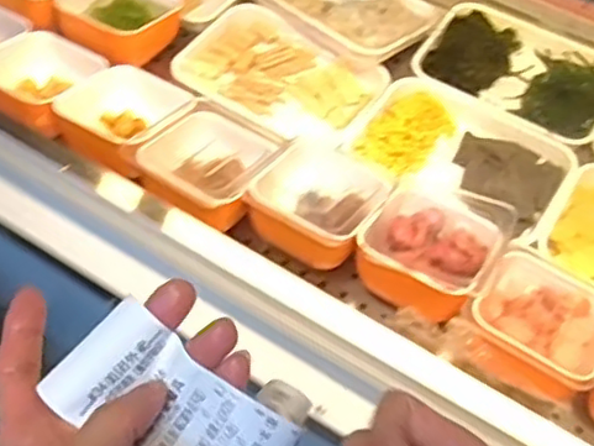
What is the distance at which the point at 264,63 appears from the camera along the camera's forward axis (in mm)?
1162

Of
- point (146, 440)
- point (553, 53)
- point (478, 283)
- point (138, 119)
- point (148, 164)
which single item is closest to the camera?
point (146, 440)

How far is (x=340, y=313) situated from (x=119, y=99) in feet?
1.682

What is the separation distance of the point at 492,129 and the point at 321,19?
1.029 ft

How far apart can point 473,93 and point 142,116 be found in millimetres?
502

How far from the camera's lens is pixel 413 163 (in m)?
1.065

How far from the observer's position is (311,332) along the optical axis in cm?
72.1

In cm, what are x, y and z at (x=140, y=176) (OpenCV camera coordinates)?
(-19.8, -5.9, 94.5)

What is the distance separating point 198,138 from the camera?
104.1 centimetres

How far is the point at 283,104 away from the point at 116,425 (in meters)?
0.881

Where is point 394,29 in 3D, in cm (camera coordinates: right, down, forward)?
(15.7, -31.2, 119.1)

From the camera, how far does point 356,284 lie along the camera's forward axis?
94.7 centimetres

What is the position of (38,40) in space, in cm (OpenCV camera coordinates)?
(-37.8, -26.8, 109.8)

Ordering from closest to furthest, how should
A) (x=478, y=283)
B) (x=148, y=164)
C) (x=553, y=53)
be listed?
(x=478, y=283) < (x=148, y=164) < (x=553, y=53)

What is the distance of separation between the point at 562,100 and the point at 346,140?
0.340m

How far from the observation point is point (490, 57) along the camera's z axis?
3.686ft

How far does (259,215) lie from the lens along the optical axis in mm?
917

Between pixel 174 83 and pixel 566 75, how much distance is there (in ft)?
1.983

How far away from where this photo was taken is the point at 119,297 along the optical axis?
76.1 cm

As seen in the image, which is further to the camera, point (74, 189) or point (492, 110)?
point (492, 110)

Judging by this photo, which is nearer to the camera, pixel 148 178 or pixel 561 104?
pixel 148 178

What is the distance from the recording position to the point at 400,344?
72.9 cm

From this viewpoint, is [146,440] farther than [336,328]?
No
